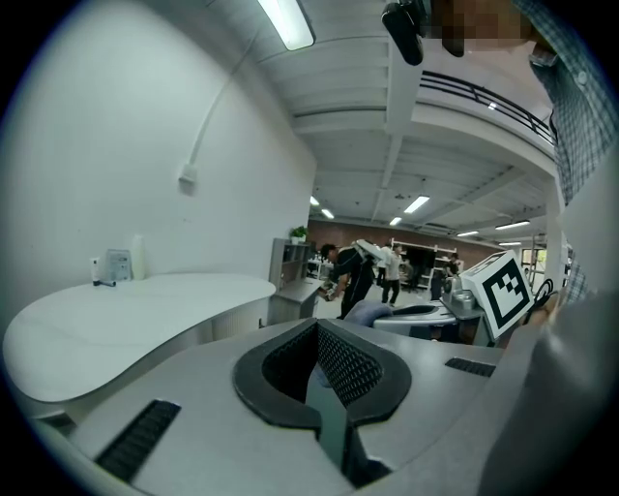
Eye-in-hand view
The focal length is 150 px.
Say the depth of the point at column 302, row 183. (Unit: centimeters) 213.8 cm
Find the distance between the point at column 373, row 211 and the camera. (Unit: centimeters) 433.5 cm
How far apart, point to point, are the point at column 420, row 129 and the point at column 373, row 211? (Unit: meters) 3.403 m
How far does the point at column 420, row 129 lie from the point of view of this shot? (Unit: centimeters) 103.3 cm
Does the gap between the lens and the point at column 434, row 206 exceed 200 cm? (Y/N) Y
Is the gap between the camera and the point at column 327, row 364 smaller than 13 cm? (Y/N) Y
